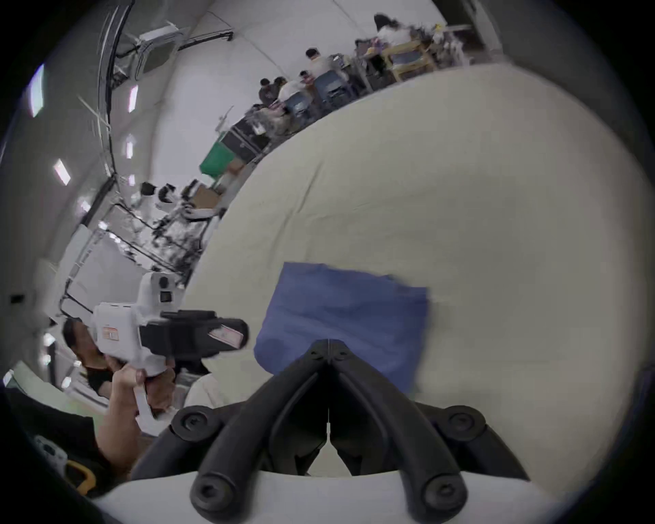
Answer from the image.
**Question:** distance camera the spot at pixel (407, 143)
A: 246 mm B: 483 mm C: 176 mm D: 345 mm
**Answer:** D: 345 mm

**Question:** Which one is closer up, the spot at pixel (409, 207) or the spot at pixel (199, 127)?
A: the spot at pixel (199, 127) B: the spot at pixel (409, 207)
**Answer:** B: the spot at pixel (409, 207)

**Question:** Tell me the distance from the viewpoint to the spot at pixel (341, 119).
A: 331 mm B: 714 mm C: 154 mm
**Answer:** B: 714 mm

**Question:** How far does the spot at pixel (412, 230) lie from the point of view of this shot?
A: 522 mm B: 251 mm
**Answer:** B: 251 mm

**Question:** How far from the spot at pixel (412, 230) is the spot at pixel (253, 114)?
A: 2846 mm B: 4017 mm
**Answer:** B: 4017 mm

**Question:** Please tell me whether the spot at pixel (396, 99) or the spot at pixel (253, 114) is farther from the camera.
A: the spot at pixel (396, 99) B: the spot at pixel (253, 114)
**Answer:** B: the spot at pixel (253, 114)

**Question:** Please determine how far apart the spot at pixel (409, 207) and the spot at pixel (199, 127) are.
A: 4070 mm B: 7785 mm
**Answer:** B: 7785 mm

